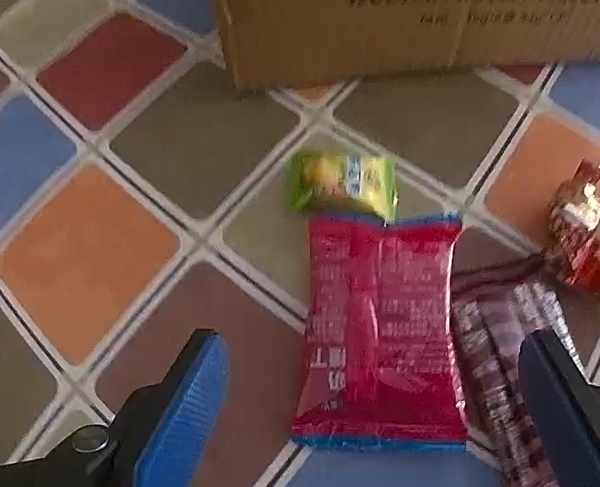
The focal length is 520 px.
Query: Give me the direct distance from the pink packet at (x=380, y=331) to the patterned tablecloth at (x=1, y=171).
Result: 0.193 m.
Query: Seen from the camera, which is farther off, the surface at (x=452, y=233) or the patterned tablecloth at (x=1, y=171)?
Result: The patterned tablecloth at (x=1, y=171).
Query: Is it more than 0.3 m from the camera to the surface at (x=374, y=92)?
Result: Nope.
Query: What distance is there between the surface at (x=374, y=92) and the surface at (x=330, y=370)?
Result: 0.130 m.
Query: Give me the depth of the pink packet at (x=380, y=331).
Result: 0.162 m.
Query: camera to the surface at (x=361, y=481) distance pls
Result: 0.158 m.
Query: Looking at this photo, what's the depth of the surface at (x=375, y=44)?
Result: 0.207 m.
